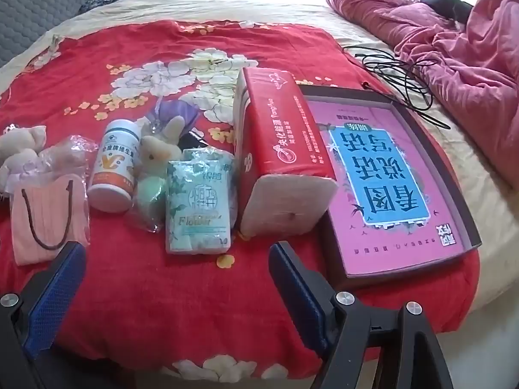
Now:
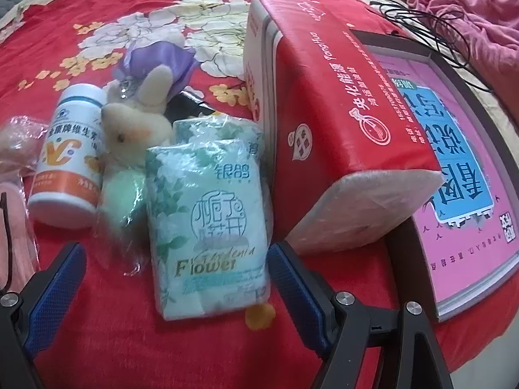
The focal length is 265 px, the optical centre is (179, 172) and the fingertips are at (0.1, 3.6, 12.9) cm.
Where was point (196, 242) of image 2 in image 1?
[190, 208]
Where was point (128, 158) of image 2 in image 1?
[155, 168]
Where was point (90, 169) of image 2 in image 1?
[129, 174]
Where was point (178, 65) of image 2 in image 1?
[188, 116]
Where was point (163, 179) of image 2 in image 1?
[176, 177]
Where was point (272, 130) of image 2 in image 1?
[239, 157]
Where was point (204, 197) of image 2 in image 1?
[195, 187]
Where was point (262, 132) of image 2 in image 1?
[235, 159]
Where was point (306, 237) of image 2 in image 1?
[254, 217]
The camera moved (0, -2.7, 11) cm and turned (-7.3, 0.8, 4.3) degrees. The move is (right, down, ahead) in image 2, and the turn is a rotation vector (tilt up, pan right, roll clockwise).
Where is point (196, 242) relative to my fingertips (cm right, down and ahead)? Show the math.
Same point in image 1: (190, 208)
Lens distortion: small
Without the rotation = (190, 208) rotated by (7.3, -0.8, -4.3) degrees = (188, 173)
Shift in y = 173 - 242 = -69 px
Pixels from centre = 173 - 172 = 1 px
Depth = (focal length * move down - pixels from centre * move ahead) / shift = (265 * (-2.7) - 1 * 11) / (-69) = (-715.5 - 11) / (-69) = -726.5 / (-69) = 10.5 cm
Right of the camera = (x - centre x) * depth / focal length = (196 - 179) * 10.5 / 265 = 0.7 cm
Down from the camera = (y - centre y) * depth / focal length = (242 - 172) * 10.5 / 265 = 2.8 cm
From the fingertips = (right, down, depth) - fingertips = (0.7, 2.8, 10.5) - (0.1, 3.6, 12.9) = (0.6, -0.8, -2.4) cm
Would closing now pinch that exact spot? maybe
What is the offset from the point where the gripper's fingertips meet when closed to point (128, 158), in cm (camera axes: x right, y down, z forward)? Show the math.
Same point in image 1: (155, 168)
Lens distortion: small
Without the rotation = (155, 168) rotated by (7.3, -0.8, -4.3) degrees = (150, 136)
Shift in x = 150 - 128 = 22 px
Pixels from centre = 150 - 179 = -29 px
Depth = (focal length * move right - pixels from centre * move ahead) / shift = (265 * 0 - (-29) * 11) / 22 = (0 - (-319)) / 22 = 319 / 22 = 14.5 cm
Right of the camera = (x - centre x) * depth / focal length = (128 - 179) * 14.5 / 265 = -2.8 cm
Down from the camera = (y - centre y) * depth / focal length = (158 - 172) * 14.5 / 265 = -0.8 cm
From the fingertips = (right, down, depth) - fingertips = (-2.8, -0.8, 14.5) - (0.1, 3.6, 12.9) = (-2.9, -4.4, 1.6) cm
Would closing now pinch that exact spot? no
